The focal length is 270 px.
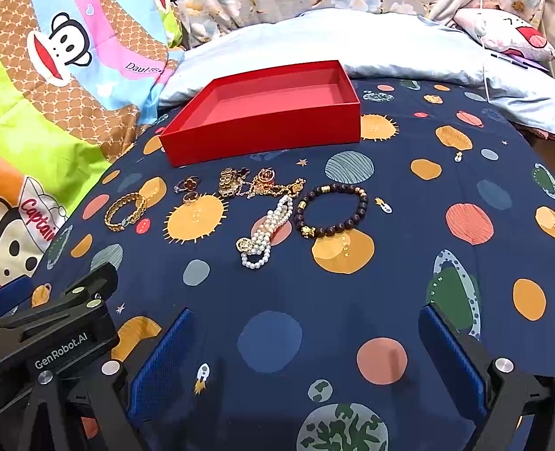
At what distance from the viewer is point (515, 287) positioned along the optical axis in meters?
0.14

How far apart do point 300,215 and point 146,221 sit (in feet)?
0.55

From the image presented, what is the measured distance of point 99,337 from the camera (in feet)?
0.29

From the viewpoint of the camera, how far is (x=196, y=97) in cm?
40.1

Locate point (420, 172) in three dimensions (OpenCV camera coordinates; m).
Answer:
(0.143, -0.055, 0.246)

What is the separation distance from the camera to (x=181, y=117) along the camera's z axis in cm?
35.7

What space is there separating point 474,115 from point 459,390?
16.77 inches

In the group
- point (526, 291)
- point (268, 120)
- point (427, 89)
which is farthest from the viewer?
point (427, 89)

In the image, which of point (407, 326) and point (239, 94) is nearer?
point (407, 326)

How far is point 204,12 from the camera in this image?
3.172 feet

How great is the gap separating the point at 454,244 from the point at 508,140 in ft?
0.80

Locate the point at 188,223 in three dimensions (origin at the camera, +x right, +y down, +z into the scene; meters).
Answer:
(-0.087, -0.002, 0.258)

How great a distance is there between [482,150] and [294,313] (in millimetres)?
293

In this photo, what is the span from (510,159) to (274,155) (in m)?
0.29

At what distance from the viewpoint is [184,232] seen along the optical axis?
9.89 inches

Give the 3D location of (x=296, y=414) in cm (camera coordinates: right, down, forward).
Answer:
(0.8, 10.7, 12.9)

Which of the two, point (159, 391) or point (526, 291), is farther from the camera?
point (526, 291)

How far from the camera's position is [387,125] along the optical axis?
318mm

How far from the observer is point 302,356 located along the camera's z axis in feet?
0.50

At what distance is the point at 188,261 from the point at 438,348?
197 mm

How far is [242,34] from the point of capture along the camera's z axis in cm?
93.6

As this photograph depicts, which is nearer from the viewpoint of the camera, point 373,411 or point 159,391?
point 159,391

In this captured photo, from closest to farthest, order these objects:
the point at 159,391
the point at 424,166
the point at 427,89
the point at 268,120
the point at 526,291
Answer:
the point at 159,391
the point at 526,291
the point at 424,166
the point at 268,120
the point at 427,89
